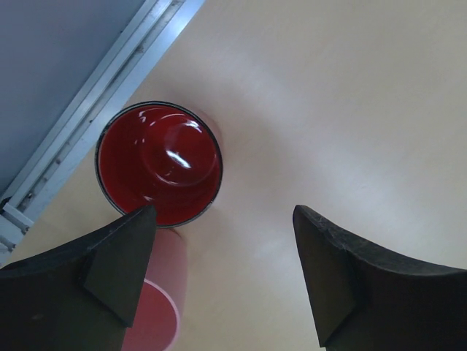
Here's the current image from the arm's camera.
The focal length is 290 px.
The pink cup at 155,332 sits 0.14 m from the gripper's fingertips.
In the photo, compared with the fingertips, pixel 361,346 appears lower.
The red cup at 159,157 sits 0.15 m from the gripper's fingertips.
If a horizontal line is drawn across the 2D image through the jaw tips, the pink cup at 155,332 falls below it.
